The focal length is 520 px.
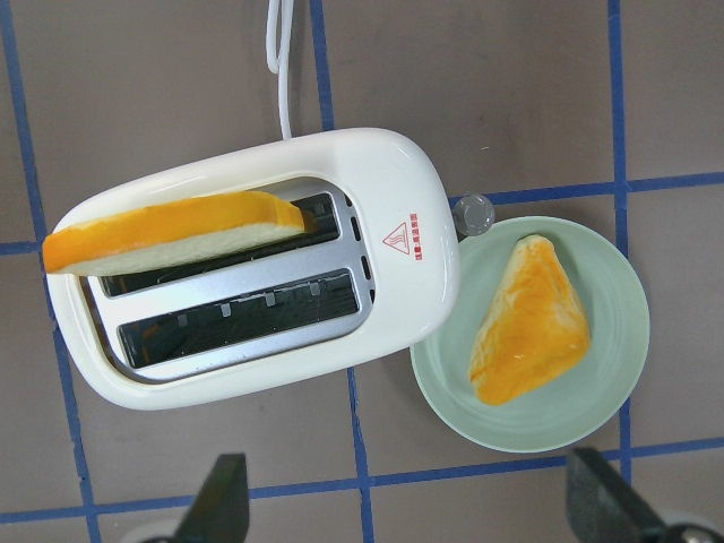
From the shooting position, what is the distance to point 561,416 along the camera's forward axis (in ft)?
1.510

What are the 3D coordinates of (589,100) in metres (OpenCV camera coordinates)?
(0.182, -0.139, 0.431)

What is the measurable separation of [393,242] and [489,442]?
25.5cm

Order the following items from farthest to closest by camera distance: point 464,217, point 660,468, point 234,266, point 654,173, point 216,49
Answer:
point 660,468 > point 654,173 > point 216,49 > point 464,217 > point 234,266

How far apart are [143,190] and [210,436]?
27.1 cm

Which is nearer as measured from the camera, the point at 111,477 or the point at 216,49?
the point at 216,49

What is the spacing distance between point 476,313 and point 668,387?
0.190m

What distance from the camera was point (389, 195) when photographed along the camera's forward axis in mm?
275

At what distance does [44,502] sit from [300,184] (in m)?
0.412

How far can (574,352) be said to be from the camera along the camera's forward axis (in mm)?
411

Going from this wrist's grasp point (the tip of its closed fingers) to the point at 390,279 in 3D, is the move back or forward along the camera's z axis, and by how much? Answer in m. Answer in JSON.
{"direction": "forward", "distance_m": 0.122}

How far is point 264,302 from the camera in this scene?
34.3cm

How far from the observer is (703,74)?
16.93 inches

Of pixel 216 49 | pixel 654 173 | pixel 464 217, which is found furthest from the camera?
pixel 654 173

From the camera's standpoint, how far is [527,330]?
1.329ft

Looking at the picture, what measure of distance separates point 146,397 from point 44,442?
0.256 m

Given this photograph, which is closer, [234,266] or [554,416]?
[234,266]

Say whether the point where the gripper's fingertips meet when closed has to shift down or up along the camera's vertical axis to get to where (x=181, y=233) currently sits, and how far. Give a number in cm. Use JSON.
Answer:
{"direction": "up", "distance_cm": 7.3}

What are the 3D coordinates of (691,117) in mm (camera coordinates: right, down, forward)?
(270, -126, 435)

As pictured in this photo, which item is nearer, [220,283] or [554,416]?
[220,283]

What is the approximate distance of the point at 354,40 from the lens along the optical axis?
1.369 ft

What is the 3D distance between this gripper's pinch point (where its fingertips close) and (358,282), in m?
0.137

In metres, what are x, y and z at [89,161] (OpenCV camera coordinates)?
(-0.227, -0.087, 0.424)

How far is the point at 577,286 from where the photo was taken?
0.449 meters

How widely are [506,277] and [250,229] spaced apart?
10.26 inches

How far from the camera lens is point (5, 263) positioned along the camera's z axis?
436mm

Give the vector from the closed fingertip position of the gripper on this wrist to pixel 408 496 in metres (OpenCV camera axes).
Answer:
(0.026, 0.148, 0.318)
